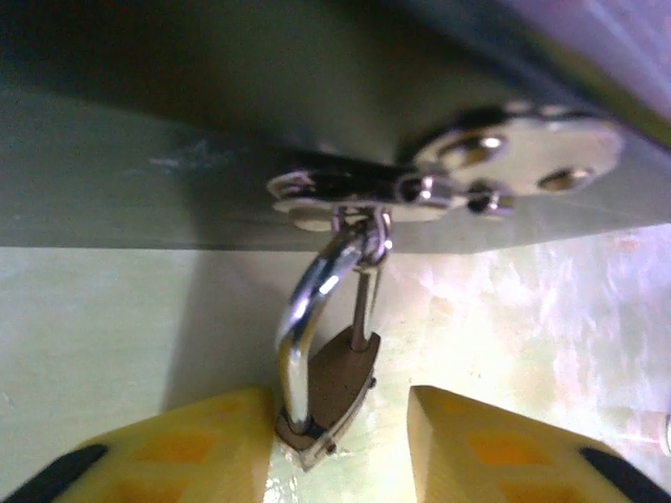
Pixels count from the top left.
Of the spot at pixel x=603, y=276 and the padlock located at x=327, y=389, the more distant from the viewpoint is the spot at pixel x=603, y=276.
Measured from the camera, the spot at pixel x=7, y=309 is 7.3 cm away.
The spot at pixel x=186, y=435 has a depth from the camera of 7.1 cm.
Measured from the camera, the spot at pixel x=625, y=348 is 25.7 cm away.
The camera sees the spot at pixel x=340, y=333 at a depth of 11.0 cm.
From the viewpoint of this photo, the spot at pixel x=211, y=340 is 9.5 cm away.
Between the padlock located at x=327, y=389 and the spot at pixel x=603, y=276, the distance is 22.7 cm.
